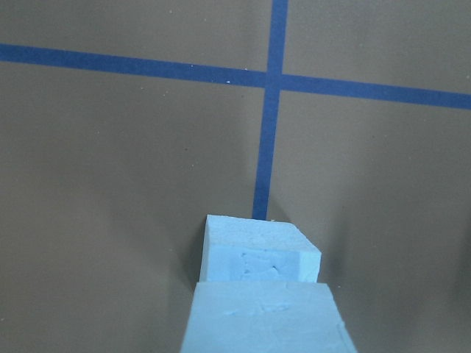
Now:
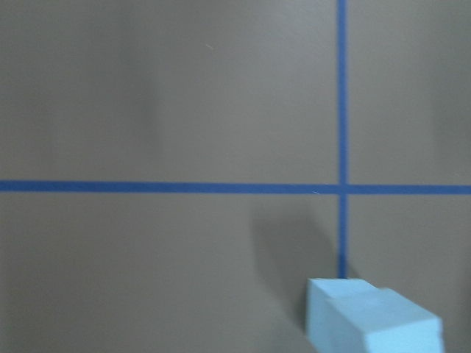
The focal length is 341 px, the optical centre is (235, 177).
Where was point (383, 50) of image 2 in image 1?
out of view
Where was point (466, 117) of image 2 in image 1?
out of view
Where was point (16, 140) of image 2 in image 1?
out of view
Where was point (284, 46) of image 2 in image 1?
out of view
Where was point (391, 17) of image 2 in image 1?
out of view
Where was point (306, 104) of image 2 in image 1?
out of view
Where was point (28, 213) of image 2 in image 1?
out of view
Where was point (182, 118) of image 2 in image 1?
out of view
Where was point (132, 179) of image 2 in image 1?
out of view
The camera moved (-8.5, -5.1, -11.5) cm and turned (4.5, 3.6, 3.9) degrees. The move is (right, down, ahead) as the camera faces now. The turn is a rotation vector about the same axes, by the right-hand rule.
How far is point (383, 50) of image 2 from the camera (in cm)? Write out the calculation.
Same point in image 1: out of view, so can't triangulate
Depth: about 33.7 cm
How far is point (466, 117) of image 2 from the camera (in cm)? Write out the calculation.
Same point in image 1: out of view, so can't triangulate
Depth: about 35.8 cm
